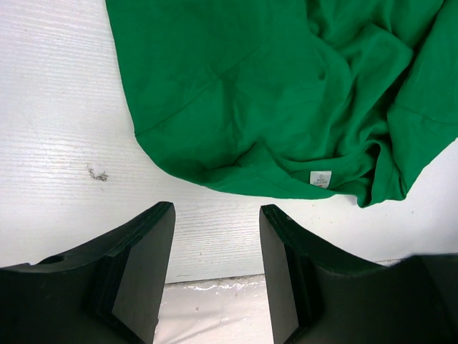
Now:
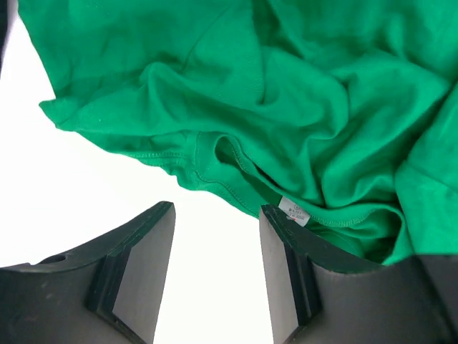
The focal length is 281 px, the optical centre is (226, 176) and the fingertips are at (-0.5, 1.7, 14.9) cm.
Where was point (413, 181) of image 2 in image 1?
[400, 116]
